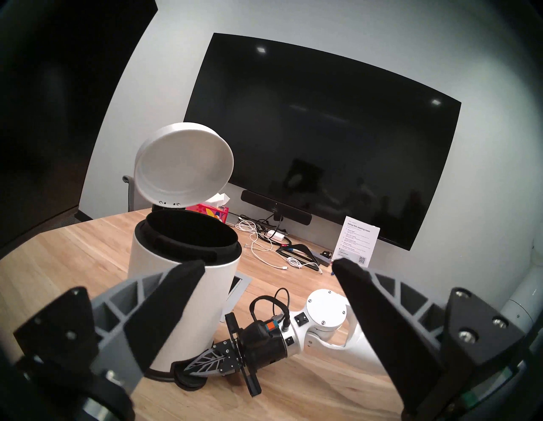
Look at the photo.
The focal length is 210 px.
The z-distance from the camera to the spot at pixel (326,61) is 112.2 centimetres.
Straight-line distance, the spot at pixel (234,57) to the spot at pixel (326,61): 58.2 centimetres.
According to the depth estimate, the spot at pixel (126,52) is 23.1 centimetres from the camera.
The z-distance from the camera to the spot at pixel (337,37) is 120.7 centimetres.
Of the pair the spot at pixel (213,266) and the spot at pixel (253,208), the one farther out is the spot at pixel (253,208).
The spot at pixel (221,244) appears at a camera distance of 37.0 centimetres.
